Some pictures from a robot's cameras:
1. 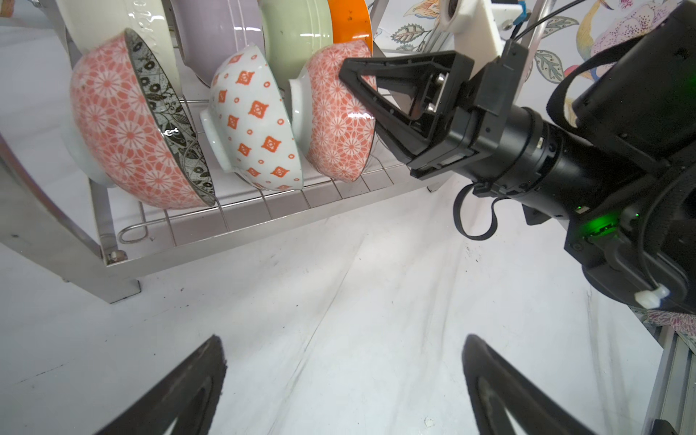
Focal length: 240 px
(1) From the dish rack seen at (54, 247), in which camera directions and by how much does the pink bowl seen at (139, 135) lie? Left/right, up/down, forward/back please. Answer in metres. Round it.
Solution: 0.03m to the right, 0.05m up, 0.02m forward
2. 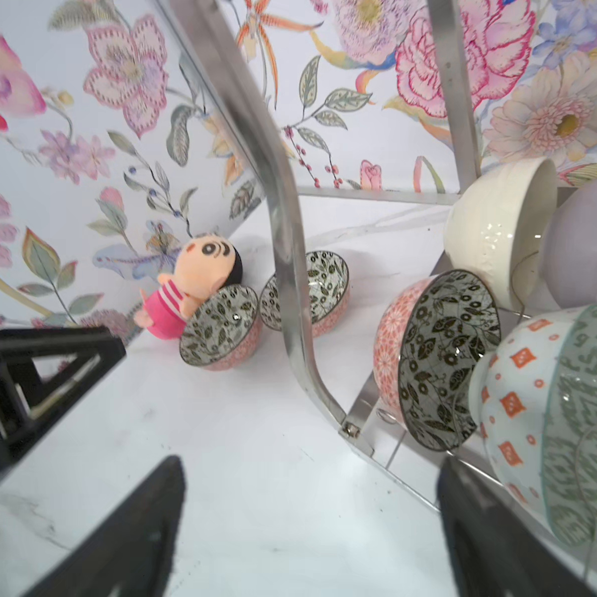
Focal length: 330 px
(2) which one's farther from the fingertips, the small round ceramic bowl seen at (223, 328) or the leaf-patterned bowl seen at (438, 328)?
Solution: the small round ceramic bowl
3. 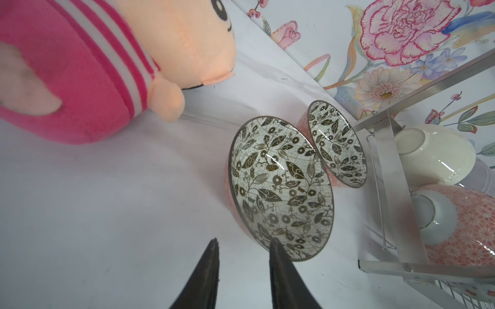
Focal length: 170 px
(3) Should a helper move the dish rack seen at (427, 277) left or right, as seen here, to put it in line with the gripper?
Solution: left
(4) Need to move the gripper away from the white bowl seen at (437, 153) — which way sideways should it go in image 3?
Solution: left
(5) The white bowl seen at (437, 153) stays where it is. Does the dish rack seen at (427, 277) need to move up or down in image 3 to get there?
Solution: up
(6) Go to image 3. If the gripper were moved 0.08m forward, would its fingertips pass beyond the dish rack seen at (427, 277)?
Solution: yes
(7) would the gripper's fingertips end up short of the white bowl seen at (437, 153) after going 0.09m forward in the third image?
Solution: yes
